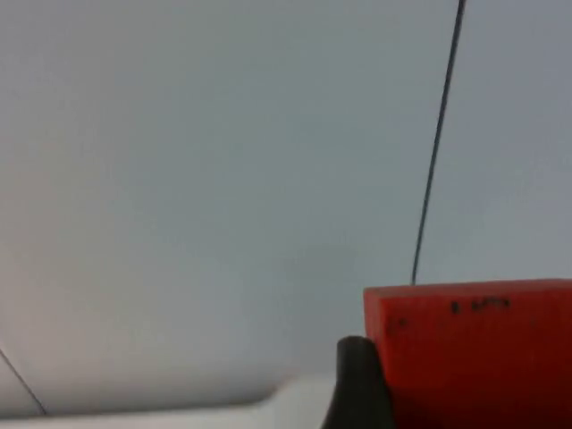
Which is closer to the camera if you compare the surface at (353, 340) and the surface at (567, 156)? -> the surface at (353, 340)
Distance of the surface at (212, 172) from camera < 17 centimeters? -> No
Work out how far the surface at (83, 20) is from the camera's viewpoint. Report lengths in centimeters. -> Looks like 31 centimeters.
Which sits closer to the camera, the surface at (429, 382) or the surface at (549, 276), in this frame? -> Closer: the surface at (429, 382)
